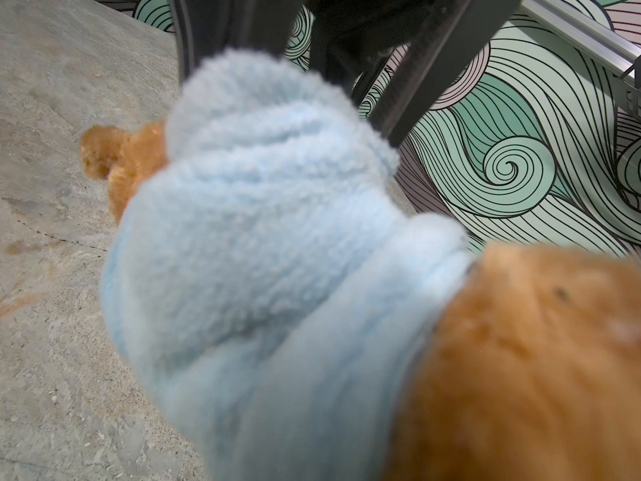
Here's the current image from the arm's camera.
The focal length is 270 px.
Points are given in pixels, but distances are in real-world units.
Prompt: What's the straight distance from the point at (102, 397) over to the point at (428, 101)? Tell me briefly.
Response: ~235 mm

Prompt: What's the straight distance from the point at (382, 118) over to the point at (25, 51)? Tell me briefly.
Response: ~439 mm

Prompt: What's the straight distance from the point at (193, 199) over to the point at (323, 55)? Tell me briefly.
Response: ~74 mm

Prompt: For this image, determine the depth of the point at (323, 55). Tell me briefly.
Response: Estimated at 93 mm.

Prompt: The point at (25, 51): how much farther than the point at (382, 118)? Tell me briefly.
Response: 236 mm.

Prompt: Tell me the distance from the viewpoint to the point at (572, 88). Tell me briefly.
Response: Depth: 453 mm.

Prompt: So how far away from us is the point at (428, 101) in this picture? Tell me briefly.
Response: Approximately 66 mm.

